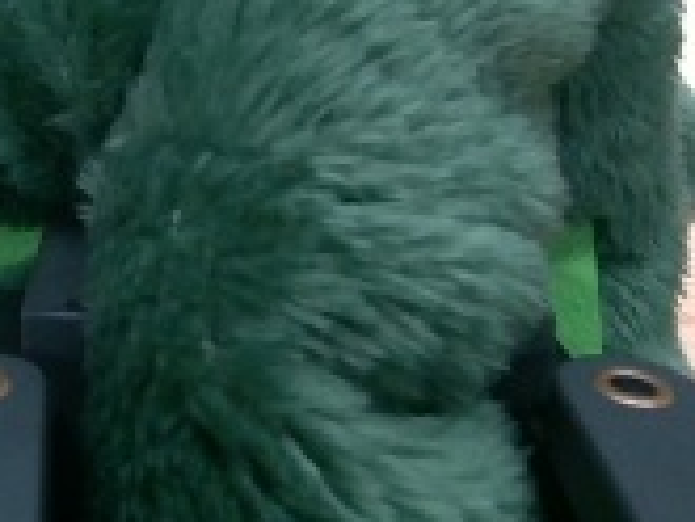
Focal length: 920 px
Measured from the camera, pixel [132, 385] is 6.9 cm away.
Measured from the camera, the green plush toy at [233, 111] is 7.0 cm away.
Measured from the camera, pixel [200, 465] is 6.6 cm away.
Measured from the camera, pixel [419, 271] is 6.9 cm away.
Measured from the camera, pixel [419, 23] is 7.2 cm away.
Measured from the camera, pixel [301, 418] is 6.6 cm away.
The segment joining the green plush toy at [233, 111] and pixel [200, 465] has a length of 2.6 cm.
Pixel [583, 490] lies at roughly 7.2 cm from the camera.
